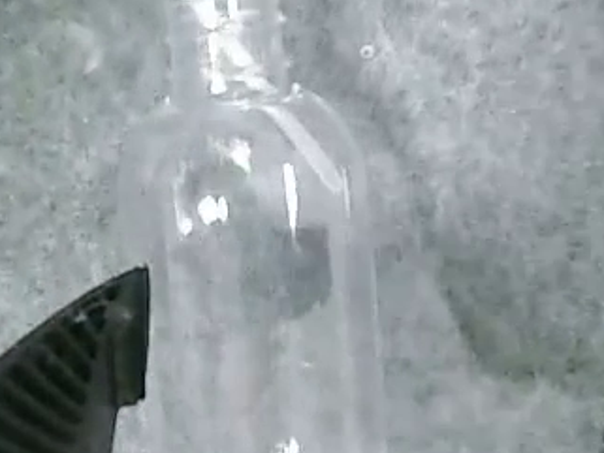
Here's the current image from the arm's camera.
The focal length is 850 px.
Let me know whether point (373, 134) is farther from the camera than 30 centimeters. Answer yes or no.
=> No
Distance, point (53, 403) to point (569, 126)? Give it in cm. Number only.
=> 10.8
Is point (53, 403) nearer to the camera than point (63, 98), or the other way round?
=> point (53, 403)
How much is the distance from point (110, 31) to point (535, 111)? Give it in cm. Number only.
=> 8.1
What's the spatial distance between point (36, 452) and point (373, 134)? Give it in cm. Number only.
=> 8.9
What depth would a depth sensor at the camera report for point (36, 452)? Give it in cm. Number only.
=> 9.6
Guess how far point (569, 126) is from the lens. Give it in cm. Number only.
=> 16.4
